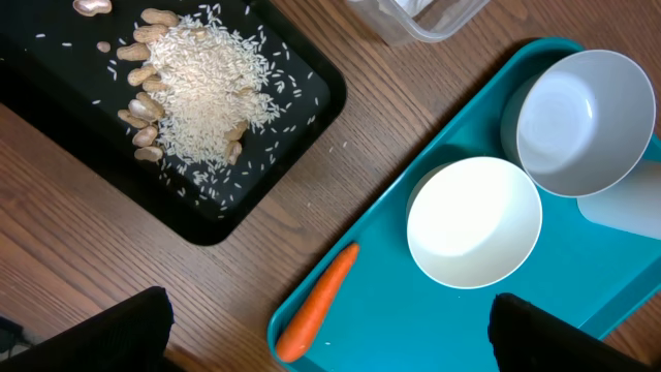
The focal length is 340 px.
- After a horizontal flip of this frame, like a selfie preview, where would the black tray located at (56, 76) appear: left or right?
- Right.
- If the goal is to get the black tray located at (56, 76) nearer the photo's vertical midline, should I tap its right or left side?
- Left.
